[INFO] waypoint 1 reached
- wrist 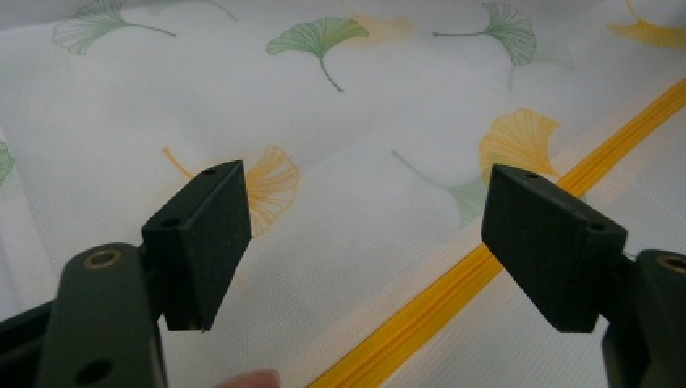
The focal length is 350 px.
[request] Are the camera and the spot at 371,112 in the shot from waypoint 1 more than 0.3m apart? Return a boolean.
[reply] false
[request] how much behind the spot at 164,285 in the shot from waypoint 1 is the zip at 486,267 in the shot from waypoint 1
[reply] 0.067m
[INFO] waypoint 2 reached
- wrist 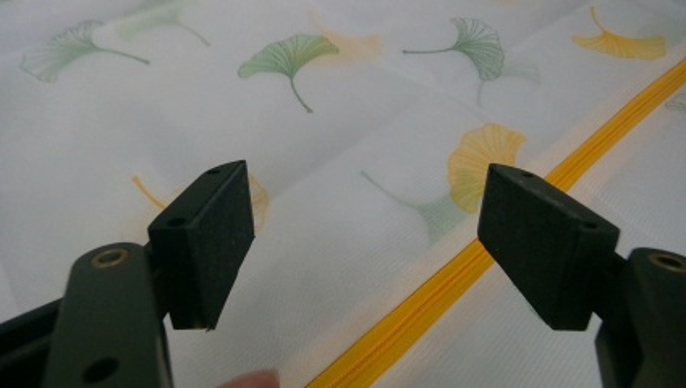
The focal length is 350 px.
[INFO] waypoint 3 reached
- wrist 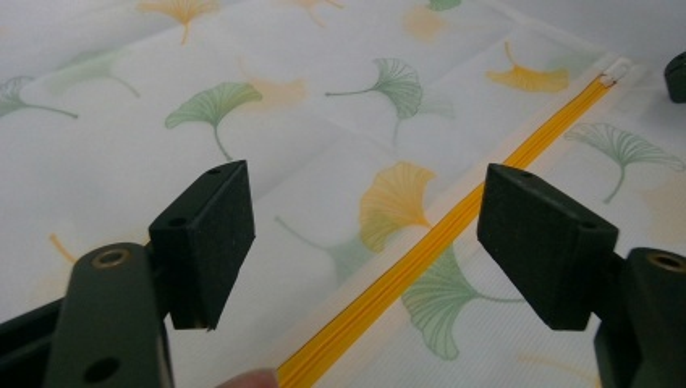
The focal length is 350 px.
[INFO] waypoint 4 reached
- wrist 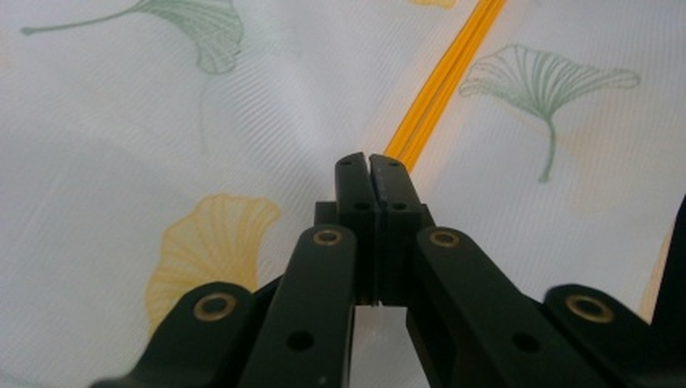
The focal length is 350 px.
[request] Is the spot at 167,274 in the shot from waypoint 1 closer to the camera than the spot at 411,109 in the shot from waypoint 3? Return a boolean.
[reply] true
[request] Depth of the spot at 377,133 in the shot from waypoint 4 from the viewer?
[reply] 0.123m
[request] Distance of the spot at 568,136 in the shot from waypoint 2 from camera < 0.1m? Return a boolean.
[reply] false
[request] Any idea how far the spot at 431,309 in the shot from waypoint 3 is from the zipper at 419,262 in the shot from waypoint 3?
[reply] 0.021m
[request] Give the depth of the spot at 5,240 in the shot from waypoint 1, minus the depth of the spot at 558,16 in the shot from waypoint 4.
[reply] -0.030m
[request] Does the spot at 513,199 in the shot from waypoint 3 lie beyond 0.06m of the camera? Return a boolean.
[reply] true
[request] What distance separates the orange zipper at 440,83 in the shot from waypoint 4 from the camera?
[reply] 0.132m
